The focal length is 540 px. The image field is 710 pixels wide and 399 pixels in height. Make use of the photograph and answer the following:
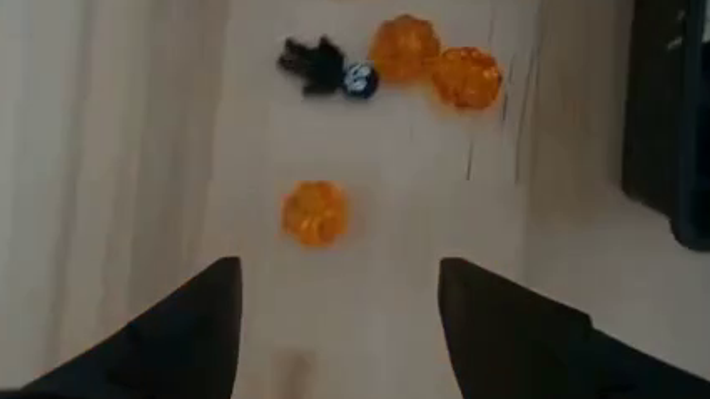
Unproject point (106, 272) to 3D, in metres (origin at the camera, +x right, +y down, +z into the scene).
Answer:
(-0.090, 0.027, 0.187)

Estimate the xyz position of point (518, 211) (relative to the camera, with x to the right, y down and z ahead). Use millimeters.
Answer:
(57, 4, 197)

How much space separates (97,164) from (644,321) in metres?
0.202

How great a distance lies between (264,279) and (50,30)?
11.8 centimetres

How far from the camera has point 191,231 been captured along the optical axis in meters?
0.189

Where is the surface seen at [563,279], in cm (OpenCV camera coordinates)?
(7.3, 2.8, 19.9)

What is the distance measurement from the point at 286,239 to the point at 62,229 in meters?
0.081

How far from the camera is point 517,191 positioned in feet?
0.645

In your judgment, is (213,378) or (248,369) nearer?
(213,378)

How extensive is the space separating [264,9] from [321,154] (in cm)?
5.6

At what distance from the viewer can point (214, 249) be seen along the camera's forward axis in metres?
0.190

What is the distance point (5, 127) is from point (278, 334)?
12.4cm

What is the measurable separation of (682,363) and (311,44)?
0.568ft

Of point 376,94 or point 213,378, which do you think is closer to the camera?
point 213,378

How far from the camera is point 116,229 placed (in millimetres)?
187

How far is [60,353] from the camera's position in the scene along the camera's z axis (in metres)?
0.187

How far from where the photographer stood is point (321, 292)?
0.633 feet

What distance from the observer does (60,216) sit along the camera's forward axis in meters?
0.186

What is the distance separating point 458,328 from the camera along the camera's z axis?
98 mm

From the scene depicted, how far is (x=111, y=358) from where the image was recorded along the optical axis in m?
0.063

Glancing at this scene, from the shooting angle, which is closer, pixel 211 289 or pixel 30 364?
pixel 211 289
